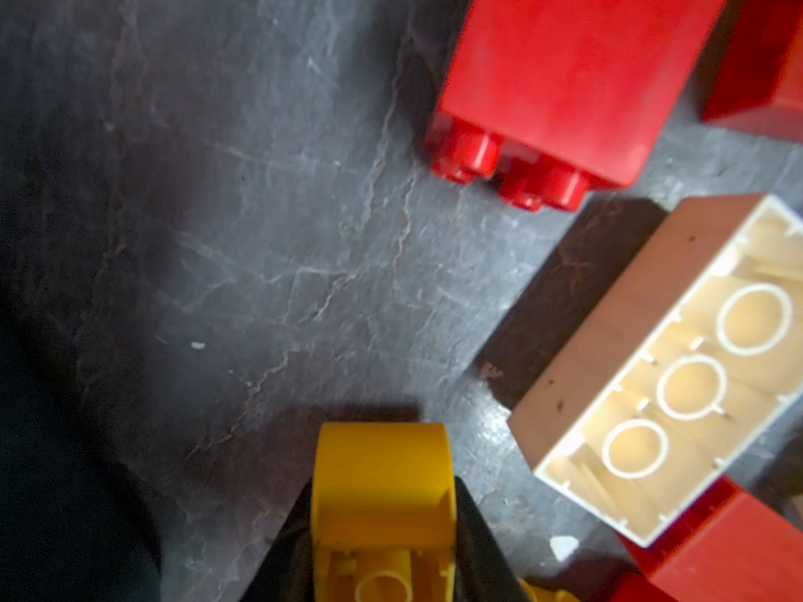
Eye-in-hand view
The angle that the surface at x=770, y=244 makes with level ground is 59 degrees.
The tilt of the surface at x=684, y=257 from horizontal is 88 degrees.
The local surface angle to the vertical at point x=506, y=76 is 89 degrees.
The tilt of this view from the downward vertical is 14 degrees.
